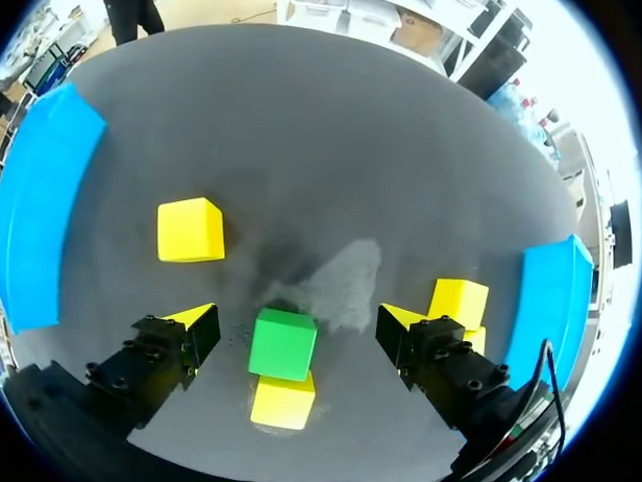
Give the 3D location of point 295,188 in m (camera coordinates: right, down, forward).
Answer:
(-0.015, -0.031, 0.129)

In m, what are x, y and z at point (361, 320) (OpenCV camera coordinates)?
(0.024, 0.048, 0.125)

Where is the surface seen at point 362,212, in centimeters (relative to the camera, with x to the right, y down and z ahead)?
(2.5, -1.7, 13.2)

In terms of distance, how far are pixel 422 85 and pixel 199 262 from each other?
239 millimetres

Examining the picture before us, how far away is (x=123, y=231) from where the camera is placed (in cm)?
11.0

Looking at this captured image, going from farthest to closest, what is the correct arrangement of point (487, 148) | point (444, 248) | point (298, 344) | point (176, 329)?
point (487, 148) > point (444, 248) > point (298, 344) > point (176, 329)

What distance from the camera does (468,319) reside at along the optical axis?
0.338ft

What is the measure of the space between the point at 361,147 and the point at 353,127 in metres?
0.017

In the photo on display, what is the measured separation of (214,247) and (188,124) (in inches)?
3.98

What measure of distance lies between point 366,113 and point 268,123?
72mm

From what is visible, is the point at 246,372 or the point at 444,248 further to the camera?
the point at 444,248

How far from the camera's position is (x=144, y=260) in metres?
0.111

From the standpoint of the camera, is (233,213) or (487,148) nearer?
(233,213)

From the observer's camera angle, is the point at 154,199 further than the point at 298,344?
Yes

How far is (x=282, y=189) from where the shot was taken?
128mm

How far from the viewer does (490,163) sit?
6.15 inches

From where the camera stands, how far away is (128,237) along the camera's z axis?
110 millimetres

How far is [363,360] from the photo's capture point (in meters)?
0.122

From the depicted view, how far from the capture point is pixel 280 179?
128mm

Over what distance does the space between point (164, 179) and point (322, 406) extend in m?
0.185

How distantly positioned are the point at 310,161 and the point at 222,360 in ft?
0.448

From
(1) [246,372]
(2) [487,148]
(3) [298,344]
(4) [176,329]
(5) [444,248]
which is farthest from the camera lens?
(2) [487,148]

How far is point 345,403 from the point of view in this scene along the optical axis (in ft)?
0.384
